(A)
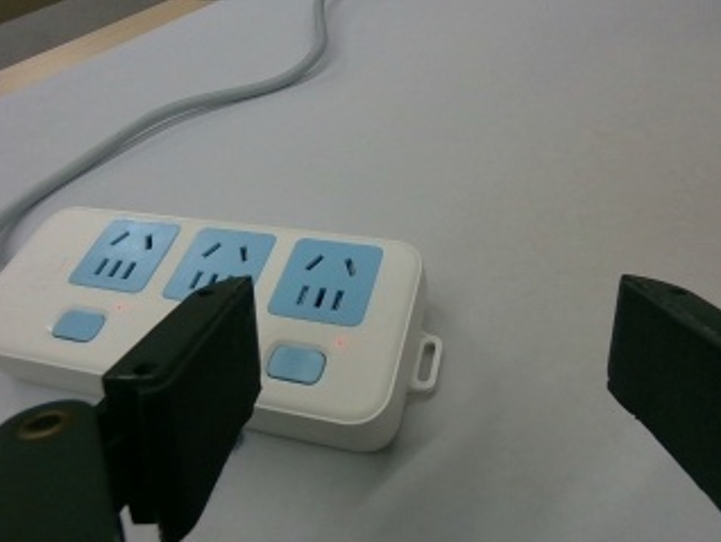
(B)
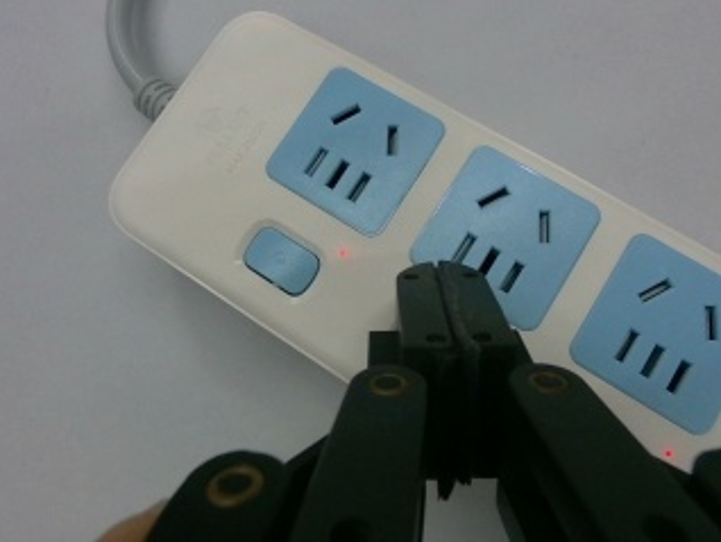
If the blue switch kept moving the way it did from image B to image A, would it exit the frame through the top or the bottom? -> The bottom
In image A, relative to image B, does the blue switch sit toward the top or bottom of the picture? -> Bottom
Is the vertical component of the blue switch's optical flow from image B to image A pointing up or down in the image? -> Down
